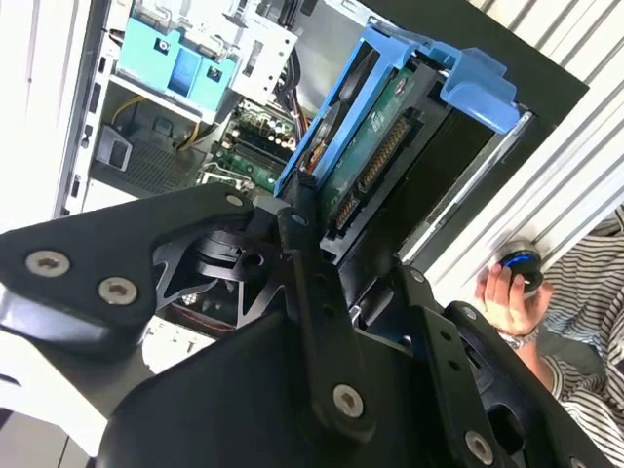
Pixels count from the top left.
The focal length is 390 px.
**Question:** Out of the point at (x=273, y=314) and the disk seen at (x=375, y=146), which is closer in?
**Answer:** Between the disk seen at (x=375, y=146) and the point at (x=273, y=314), the nearer to the camera turns out to be the point at (x=273, y=314).

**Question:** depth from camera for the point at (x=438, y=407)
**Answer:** The camera is separated from the point at (x=438, y=407) by 7.3 centimeters.

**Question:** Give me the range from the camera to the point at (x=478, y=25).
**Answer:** The camera sees the point at (x=478, y=25) at a depth of 27.5 centimeters.

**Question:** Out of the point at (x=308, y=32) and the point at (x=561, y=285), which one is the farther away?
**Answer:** In this photo, of the point at (x=308, y=32) and the point at (x=561, y=285), the more distant one is the point at (x=561, y=285).

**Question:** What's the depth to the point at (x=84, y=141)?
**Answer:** Relative to the camera, the point at (x=84, y=141) sits at a depth of 33.3 centimeters.

